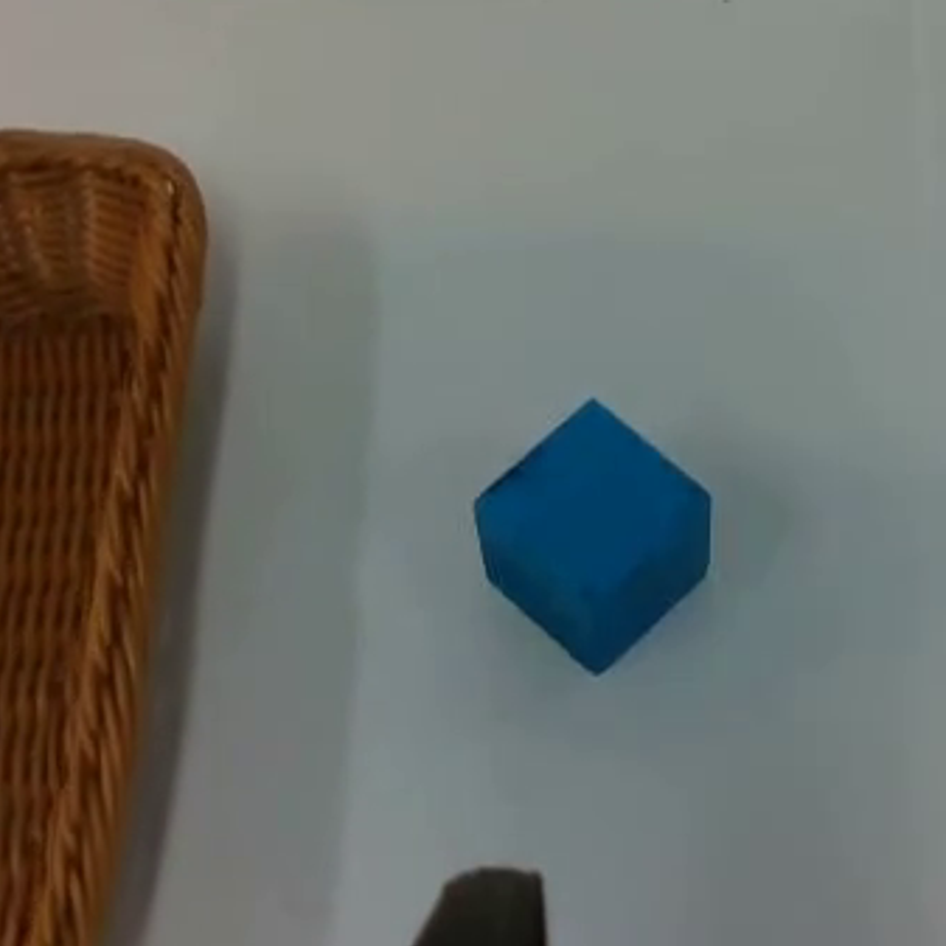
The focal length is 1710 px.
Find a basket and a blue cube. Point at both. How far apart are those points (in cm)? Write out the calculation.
Basket: at (113, 506), depth ~ 47.6 cm
Blue cube: at (593, 531), depth ~ 48.1 cm
Gap across the image ~ 13.3 cm
Depth gap = 48.1 - 47.6 = 0.5 cm
Straight-line distance = sqrt(gap across the image**2 + depth gap**2) = sqrt(13.3**2 + 0.5**2) = 13.3 cm
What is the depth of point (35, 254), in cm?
55.7
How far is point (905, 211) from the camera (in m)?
0.594
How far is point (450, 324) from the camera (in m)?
0.577
